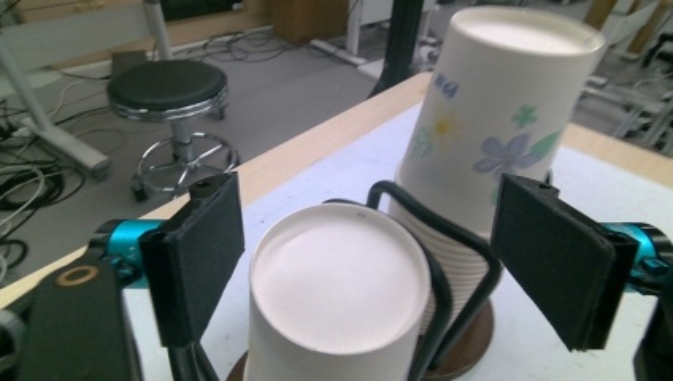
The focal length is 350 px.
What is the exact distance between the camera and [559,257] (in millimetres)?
78

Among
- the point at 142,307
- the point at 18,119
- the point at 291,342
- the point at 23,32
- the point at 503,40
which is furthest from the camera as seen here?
the point at 18,119

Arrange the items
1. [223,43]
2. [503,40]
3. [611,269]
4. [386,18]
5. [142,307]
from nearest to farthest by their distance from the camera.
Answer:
[611,269]
[503,40]
[142,307]
[386,18]
[223,43]

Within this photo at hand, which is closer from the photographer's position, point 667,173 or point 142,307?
point 142,307

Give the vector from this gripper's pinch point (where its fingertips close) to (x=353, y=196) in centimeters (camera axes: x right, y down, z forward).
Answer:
(0.7, -0.2, 22.6)

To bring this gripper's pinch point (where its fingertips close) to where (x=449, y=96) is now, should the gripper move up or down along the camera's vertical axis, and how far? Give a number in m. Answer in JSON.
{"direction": "up", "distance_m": 0.045}

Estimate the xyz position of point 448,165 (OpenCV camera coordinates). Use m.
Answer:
(0.047, -0.010, 0.144)

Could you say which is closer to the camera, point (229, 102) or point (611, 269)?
point (611, 269)

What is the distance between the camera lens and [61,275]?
0.062 metres

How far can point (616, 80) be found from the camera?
86.35 inches

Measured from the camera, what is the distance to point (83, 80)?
1.816m

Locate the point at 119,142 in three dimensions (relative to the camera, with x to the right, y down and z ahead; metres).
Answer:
(-0.909, -0.203, 1.435)

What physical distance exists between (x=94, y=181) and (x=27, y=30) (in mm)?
580

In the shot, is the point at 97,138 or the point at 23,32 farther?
the point at 97,138

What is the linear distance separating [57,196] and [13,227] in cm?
15.5

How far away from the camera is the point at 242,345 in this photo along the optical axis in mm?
227

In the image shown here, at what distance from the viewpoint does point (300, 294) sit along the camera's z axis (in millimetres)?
106

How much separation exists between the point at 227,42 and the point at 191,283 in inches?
102.92

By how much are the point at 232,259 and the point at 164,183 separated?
50.32 inches

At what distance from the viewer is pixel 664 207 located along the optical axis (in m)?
0.357

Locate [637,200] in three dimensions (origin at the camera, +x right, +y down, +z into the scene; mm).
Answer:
(318, 11, 362)

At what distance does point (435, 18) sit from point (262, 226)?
10.551 ft

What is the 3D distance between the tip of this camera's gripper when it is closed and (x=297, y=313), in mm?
38

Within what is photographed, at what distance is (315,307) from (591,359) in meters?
0.235

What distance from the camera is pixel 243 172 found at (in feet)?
1.263

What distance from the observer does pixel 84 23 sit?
4.389ft

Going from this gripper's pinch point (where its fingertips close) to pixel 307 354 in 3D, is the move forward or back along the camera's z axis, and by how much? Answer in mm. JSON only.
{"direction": "back", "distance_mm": 23}
